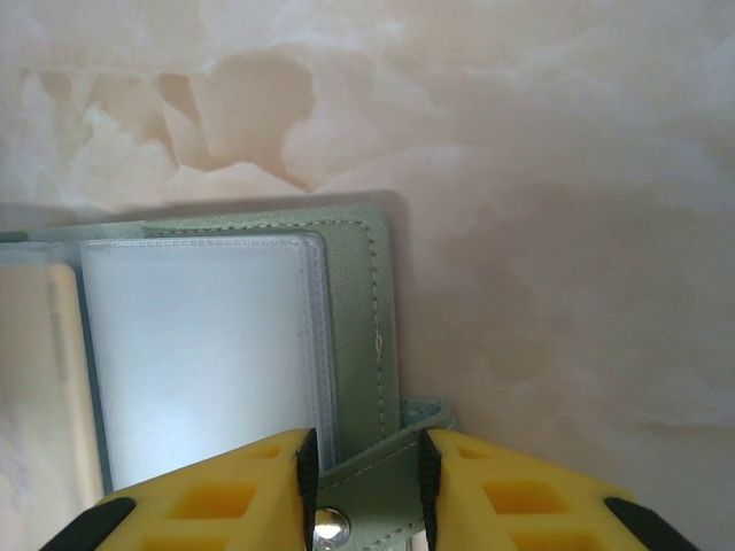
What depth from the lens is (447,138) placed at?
8.6 centimetres

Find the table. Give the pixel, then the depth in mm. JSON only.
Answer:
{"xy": [551, 172], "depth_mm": 82}

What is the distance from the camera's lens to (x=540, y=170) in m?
0.082

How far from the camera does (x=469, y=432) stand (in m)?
0.094

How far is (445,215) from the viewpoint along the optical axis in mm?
89

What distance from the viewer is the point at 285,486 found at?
0.230ft

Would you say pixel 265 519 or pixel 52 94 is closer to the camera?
pixel 265 519

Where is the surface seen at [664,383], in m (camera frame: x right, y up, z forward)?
(0.054, -0.019, 0.081)

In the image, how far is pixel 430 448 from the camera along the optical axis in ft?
0.274

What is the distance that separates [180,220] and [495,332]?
0.249ft

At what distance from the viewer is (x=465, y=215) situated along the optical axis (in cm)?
8.7

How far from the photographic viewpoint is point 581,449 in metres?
0.087

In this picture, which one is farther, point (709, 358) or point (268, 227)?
point (268, 227)

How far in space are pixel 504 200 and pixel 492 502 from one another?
52mm

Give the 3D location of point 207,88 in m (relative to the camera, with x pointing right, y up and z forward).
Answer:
(-0.036, 0.043, 0.100)

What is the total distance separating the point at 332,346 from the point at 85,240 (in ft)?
0.236

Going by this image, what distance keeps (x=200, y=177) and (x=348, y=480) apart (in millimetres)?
75
